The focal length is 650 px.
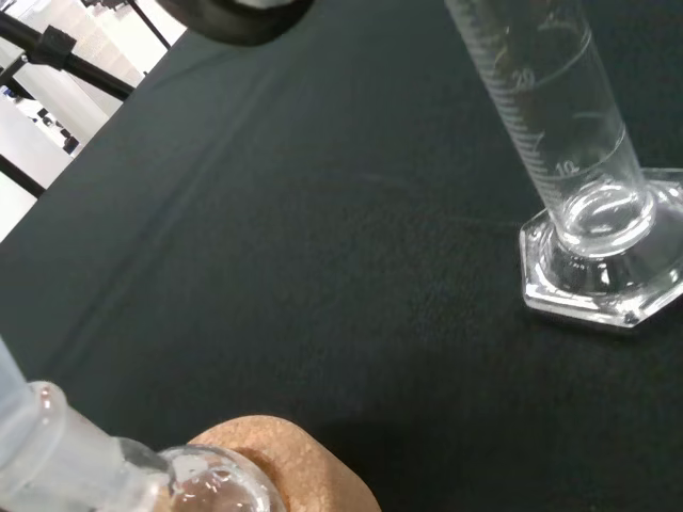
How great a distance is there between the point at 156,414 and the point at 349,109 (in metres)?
0.193

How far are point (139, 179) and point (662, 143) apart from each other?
364 mm

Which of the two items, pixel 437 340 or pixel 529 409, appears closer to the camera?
pixel 529 409

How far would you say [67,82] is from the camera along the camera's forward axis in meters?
2.601

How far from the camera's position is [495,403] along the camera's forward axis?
187 mm

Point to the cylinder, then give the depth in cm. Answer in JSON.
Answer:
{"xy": [582, 182], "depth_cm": 17.8}

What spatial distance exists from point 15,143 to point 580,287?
276.7 cm

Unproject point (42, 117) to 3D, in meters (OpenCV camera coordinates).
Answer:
(-1.552, -0.717, 3.381)

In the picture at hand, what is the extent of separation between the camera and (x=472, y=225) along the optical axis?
0.243 meters

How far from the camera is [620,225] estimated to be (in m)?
0.184

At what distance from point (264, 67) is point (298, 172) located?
6.92 inches

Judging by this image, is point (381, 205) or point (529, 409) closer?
point (529, 409)

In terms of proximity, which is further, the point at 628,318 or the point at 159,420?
the point at 159,420

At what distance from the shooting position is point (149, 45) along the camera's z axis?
118.33 inches

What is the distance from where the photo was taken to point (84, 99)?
8.679ft

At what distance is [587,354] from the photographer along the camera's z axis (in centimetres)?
18.1

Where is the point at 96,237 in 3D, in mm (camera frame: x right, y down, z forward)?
(-169, -13, 448)

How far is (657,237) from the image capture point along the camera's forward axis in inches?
7.16
